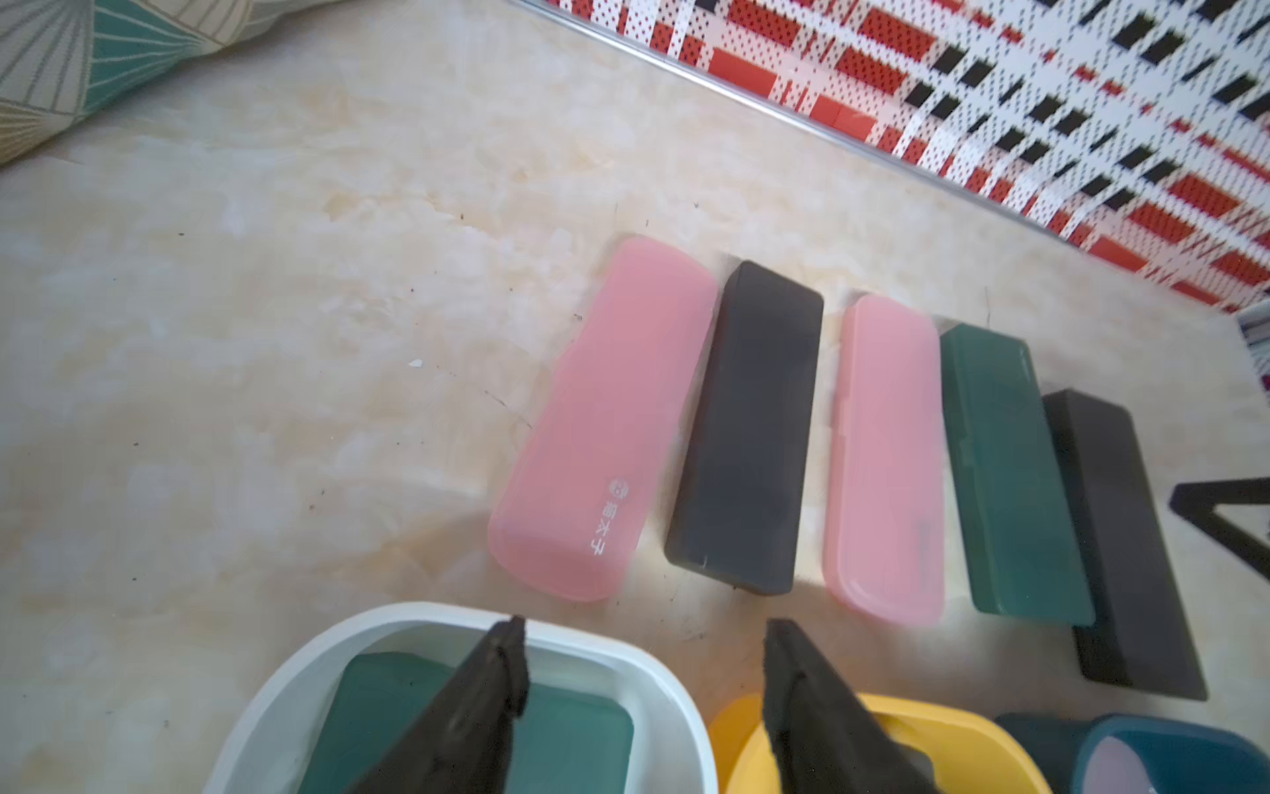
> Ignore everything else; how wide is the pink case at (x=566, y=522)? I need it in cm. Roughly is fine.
7 centimetres
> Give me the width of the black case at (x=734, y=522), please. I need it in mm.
70 millimetres
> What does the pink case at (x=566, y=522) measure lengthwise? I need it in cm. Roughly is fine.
21 centimetres
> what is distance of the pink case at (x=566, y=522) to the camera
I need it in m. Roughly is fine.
0.23 metres
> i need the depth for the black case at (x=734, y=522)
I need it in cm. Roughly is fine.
24 centimetres
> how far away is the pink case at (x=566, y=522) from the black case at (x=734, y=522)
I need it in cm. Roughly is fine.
9 centimetres
